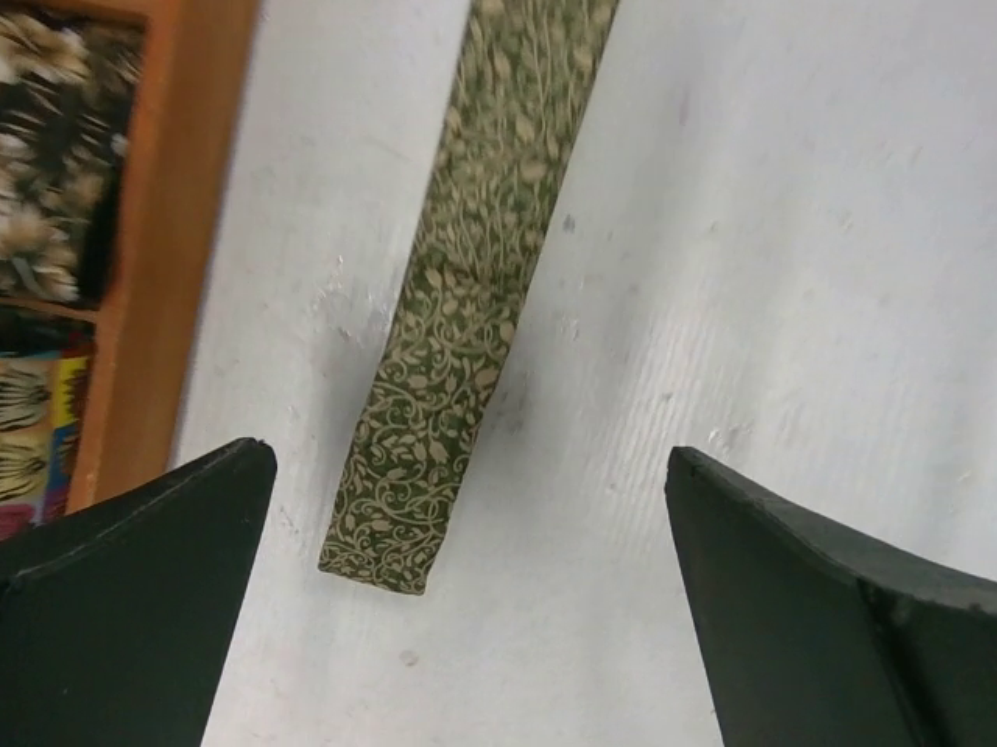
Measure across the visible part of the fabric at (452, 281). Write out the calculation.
Physical size ≈ 4.0 cm
Edges: (407, 268), (522, 301)
Size in pixels = sqrt((522 - 407)^2 + (301 - 268)^2) = 120 px
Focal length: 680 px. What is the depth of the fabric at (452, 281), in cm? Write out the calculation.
Distance = focal length * physical size / size in pixels = 680 * 4.0 / 120 = 22.7 cm
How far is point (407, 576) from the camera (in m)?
0.215
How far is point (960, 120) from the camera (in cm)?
22.9
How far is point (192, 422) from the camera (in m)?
0.238
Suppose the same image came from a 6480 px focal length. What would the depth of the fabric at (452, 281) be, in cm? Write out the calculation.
Distance = focal length * physical size / size in pixels = 6480 * 4.0 / 120 = 216.0 cm
